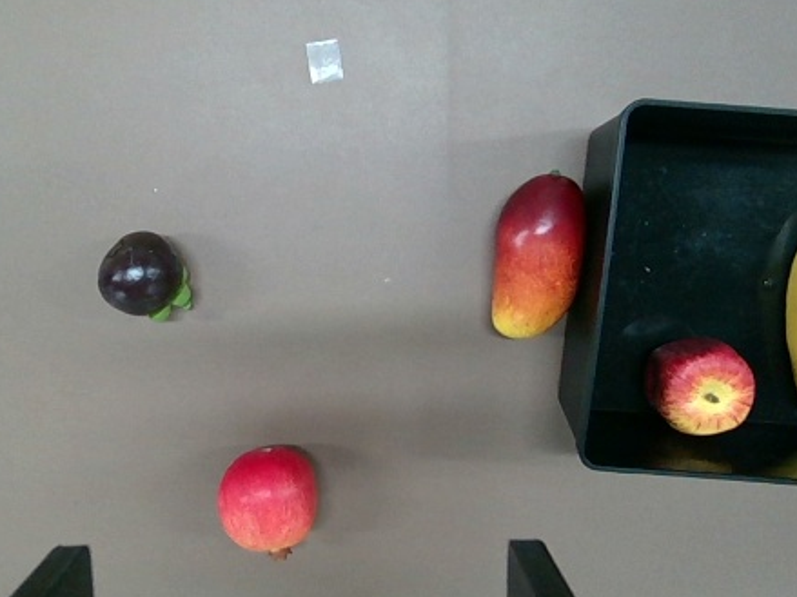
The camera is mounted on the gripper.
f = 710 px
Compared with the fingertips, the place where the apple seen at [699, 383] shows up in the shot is higher.
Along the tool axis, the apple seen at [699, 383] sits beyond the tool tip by 327 millimeters.
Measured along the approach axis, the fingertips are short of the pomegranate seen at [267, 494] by 348 millimeters.
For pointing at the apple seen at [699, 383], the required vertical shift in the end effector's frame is down.
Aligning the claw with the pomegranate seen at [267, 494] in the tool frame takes 50 millimeters to the left and 118 millimeters down.
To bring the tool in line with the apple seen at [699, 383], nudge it right.
